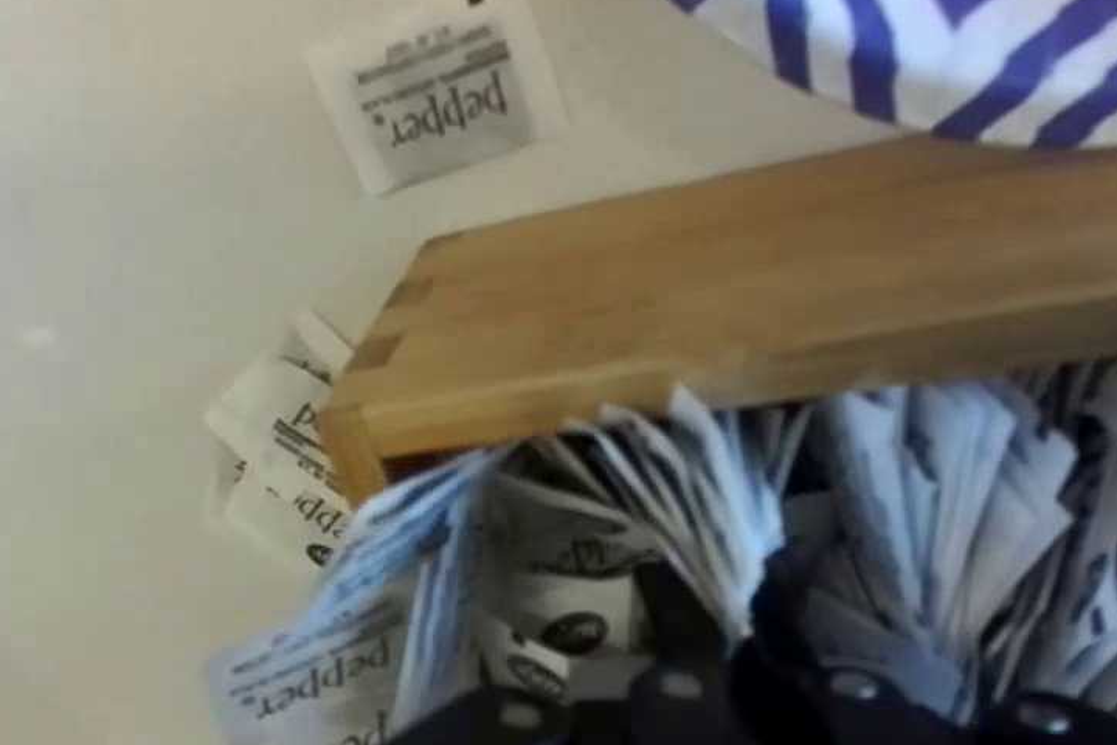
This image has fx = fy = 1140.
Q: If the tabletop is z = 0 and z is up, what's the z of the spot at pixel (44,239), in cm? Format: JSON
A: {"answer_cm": 0.0}
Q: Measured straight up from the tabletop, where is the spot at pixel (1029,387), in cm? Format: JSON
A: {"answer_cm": 5.6}
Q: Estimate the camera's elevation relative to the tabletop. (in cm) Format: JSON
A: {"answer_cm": 18.6}
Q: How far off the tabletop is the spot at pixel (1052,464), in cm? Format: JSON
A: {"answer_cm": 6.5}
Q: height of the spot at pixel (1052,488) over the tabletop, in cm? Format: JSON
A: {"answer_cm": 6.6}
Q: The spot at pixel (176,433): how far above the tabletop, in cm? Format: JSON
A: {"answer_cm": 0.0}
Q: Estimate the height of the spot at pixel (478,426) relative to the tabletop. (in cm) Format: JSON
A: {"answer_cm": 6.3}
